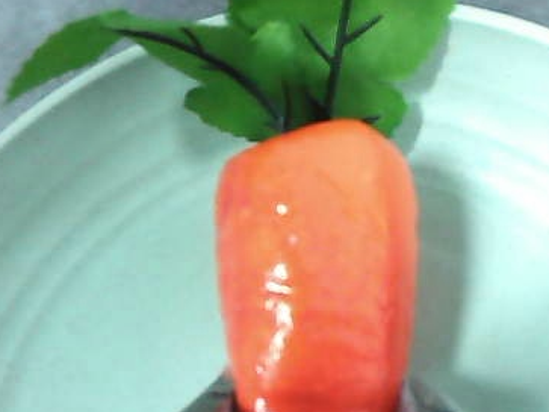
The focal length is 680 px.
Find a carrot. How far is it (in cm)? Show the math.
Location: (316, 202)
Opposite edges: (234, 376), (406, 366)
Apparent size = sqrt((406 - 234)^2 + (376 - 366)^2) = 172 px
Actual size: about 3.0 cm
Depth = focal length * actual size / apparent size = 680 * 3.0 / 172 = 11.9 cm
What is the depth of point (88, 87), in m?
0.154
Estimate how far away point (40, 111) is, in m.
0.153
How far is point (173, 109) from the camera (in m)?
0.164
